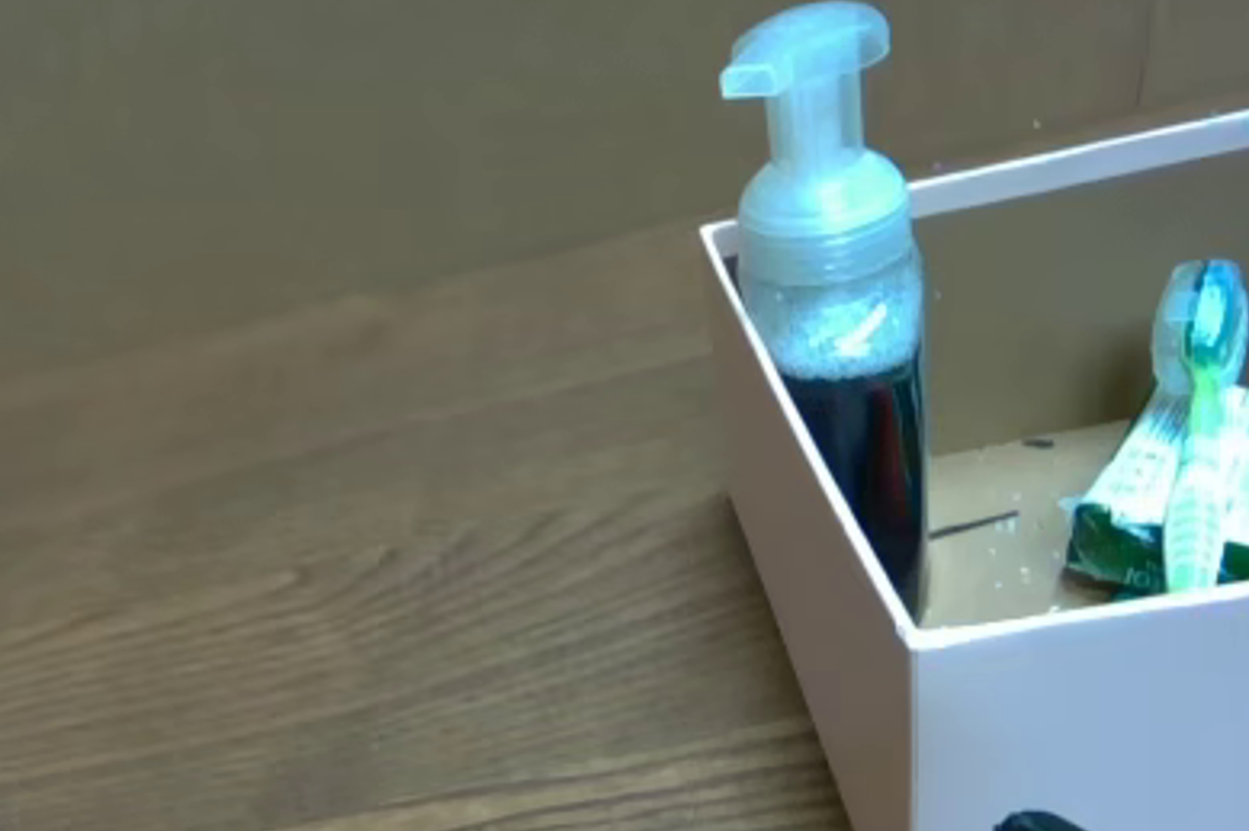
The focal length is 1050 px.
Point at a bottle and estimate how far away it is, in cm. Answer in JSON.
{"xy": [826, 251], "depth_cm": 25.3}
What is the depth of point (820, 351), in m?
0.255
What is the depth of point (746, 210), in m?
0.265
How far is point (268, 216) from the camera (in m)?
0.575
